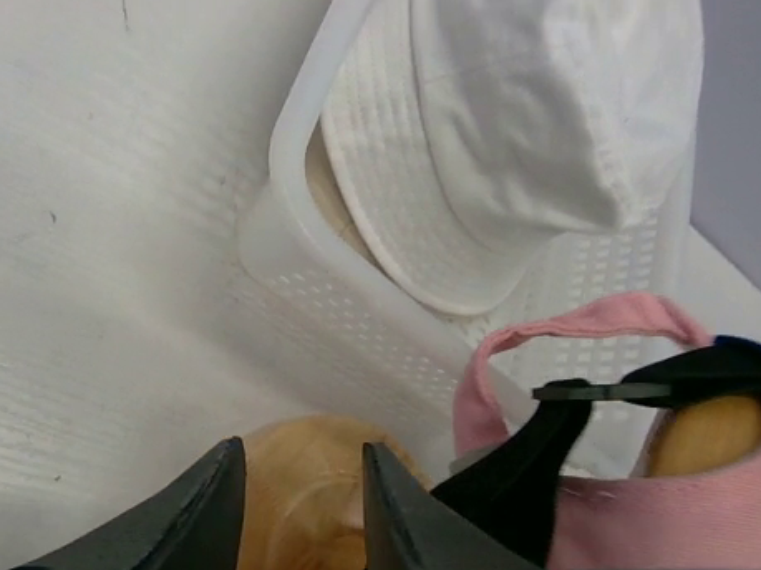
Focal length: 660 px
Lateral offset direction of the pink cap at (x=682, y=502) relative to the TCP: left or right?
Right
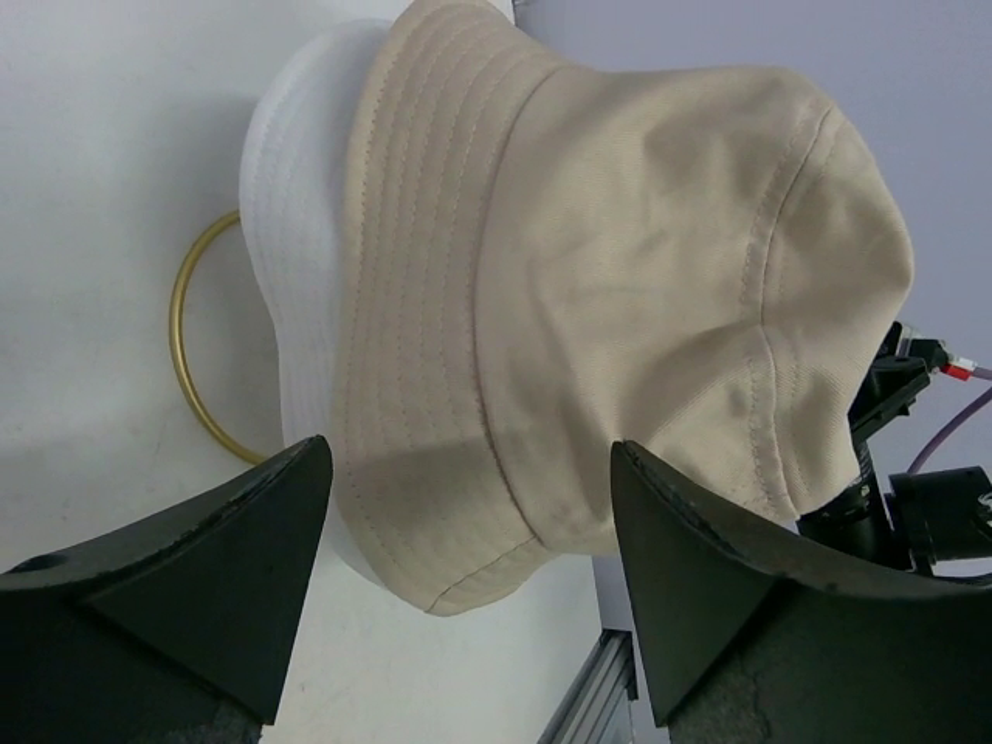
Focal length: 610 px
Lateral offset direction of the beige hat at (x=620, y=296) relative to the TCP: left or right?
Right
